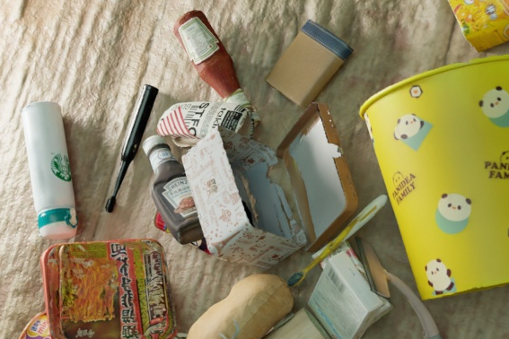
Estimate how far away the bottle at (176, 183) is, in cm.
121.7
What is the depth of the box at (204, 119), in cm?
124.0
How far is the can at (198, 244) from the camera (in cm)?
122.5
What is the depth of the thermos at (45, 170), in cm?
133.1
